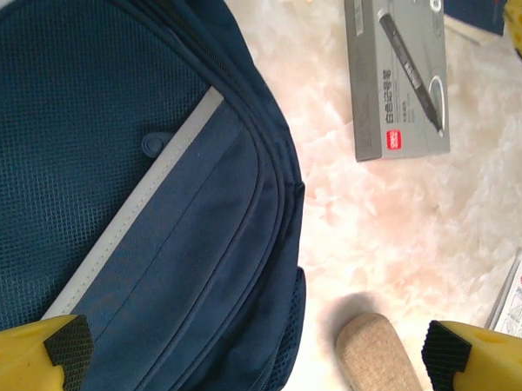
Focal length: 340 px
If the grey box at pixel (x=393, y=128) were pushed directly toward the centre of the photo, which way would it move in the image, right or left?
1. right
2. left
2.
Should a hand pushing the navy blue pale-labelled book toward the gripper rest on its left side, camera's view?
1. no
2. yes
1.
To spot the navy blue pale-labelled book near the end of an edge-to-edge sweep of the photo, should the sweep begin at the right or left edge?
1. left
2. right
1.
